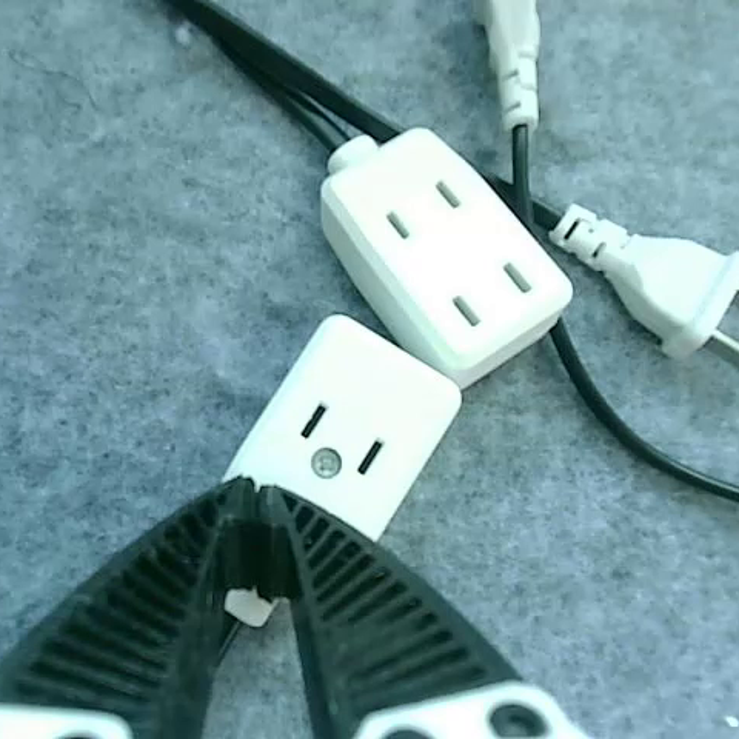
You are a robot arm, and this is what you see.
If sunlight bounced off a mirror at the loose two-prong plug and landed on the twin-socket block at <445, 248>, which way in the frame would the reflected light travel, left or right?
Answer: Left.
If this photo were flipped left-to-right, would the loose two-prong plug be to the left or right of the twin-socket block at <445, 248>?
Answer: Left.
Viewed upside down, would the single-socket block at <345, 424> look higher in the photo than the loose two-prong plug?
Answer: Yes.
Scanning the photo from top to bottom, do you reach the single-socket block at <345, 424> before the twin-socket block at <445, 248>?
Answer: No.
